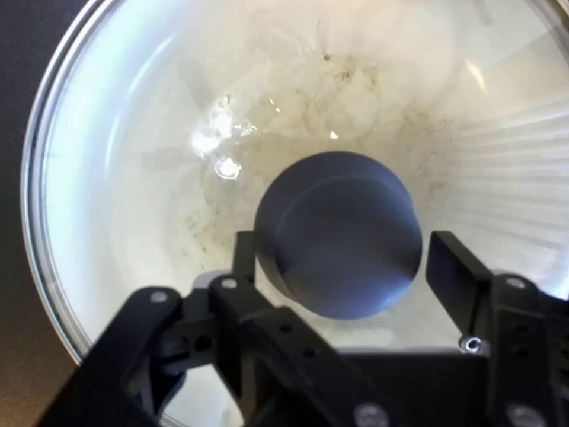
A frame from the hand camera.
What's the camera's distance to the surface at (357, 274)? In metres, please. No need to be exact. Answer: Around 0.16m
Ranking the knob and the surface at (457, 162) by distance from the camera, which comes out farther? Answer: The surface at (457, 162)
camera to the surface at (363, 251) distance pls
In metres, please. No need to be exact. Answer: Around 0.16m
